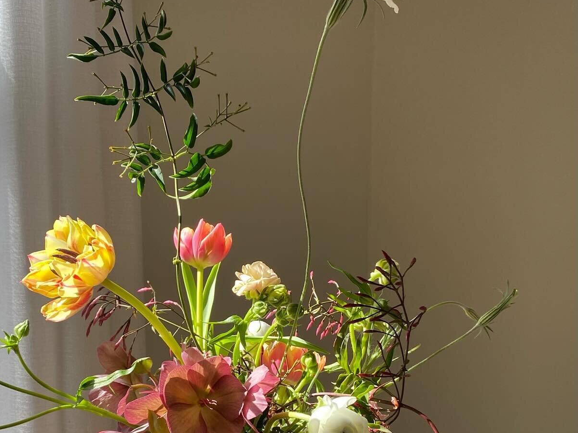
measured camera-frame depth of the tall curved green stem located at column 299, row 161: 112.0 cm
